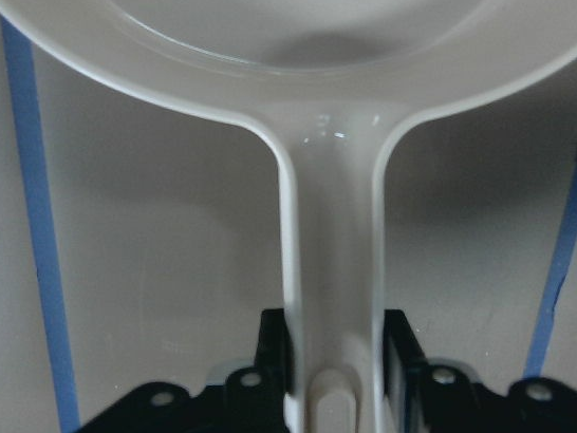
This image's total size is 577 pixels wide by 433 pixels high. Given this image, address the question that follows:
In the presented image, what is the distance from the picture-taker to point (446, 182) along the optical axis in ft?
0.72

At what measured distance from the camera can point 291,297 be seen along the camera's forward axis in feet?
0.48

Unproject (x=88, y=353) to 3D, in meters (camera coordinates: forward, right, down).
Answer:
(0.236, -0.095, 0.065)

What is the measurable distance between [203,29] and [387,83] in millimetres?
70

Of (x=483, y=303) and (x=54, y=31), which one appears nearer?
(x=54, y=31)

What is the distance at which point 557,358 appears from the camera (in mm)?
256

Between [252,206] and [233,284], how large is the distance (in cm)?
3.9

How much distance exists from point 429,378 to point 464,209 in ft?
0.43

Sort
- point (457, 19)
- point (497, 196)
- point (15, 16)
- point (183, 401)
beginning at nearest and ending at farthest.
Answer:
point (183, 401), point (15, 16), point (457, 19), point (497, 196)

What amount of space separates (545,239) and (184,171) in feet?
0.56

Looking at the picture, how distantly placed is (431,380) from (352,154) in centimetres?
7.0

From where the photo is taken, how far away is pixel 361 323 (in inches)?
5.94

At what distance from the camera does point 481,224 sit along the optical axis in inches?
8.91

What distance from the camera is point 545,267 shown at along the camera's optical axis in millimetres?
237

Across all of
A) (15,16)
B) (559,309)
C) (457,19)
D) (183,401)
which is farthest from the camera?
(559,309)

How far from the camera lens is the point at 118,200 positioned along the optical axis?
212 millimetres

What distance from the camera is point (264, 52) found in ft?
0.62

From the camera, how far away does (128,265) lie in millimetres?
222

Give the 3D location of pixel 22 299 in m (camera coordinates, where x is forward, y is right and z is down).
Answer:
(0.224, -0.119, 0.037)

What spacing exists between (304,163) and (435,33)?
8.4 centimetres

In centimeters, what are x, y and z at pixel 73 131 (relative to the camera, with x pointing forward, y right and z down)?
(20.0, -8.6, -3.4)

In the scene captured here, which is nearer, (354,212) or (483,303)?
(354,212)

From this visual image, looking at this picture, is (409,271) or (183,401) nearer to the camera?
(183,401)
